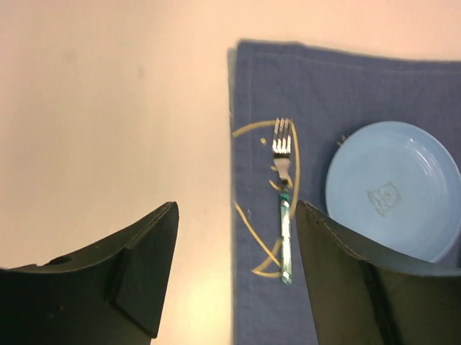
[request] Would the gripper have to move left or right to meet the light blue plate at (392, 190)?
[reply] It's right for the light blue plate at (392, 190).
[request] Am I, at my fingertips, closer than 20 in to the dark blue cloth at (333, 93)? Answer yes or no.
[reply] Yes
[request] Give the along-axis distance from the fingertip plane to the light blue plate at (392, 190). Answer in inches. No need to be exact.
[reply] Close to 6 in.
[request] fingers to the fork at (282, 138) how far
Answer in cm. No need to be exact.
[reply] Roughly 25 cm.
